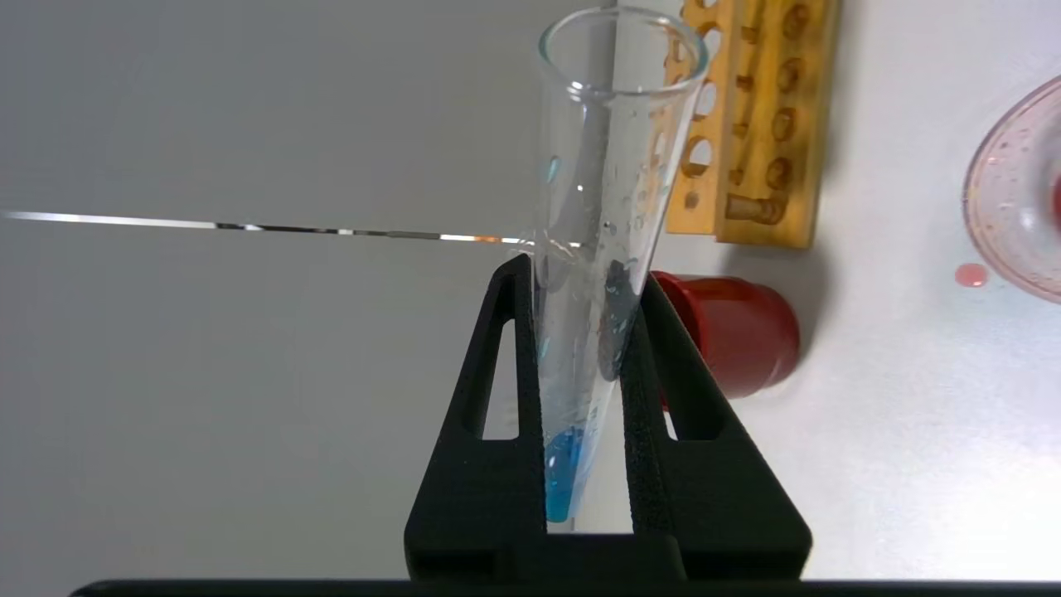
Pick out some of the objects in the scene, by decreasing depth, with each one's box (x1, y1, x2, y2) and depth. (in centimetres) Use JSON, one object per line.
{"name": "wooden test tube rack", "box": [666, 0, 840, 248], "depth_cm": 33.9}
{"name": "red cup", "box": [652, 271, 800, 398], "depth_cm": 29.9}
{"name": "clear glass dish", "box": [963, 77, 1061, 303], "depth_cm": 22.5}

